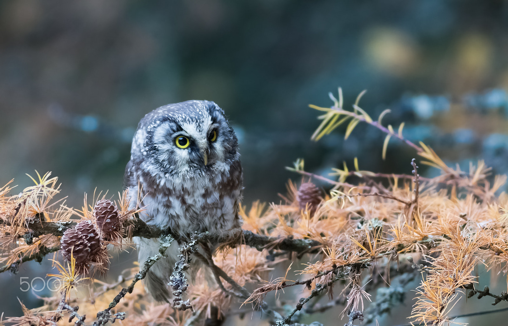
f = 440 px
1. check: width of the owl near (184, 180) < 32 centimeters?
yes
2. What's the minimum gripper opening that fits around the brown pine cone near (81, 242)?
approx. 3.1 centimeters
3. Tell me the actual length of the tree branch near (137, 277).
approx. 10.2 centimeters
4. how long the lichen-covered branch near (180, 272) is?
approx. 6.6 centimeters
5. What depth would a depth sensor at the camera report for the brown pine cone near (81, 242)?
approx. 36.7 centimeters
